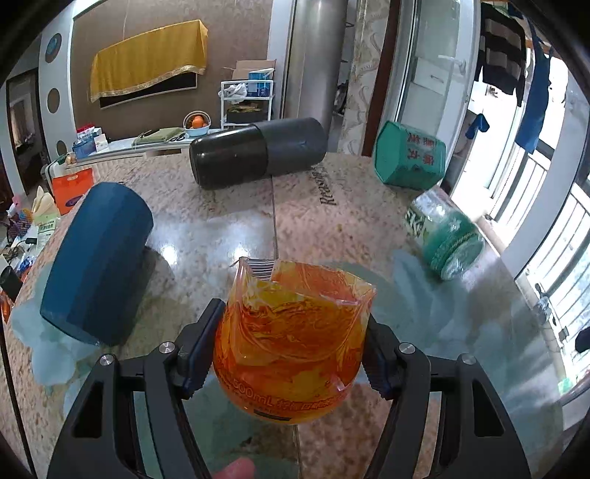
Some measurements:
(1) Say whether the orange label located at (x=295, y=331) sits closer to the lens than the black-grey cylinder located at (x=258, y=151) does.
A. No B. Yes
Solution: B.
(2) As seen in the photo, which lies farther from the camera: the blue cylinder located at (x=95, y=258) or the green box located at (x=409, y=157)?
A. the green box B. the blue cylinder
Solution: A.
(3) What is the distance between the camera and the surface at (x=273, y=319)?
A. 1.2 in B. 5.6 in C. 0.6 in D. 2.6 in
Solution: D.
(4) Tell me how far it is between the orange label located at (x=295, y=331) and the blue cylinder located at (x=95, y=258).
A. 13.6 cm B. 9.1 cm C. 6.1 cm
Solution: A.
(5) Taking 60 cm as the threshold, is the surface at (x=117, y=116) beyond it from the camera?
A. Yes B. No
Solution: A.
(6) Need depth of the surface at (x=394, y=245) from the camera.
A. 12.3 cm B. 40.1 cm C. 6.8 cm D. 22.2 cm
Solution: D.
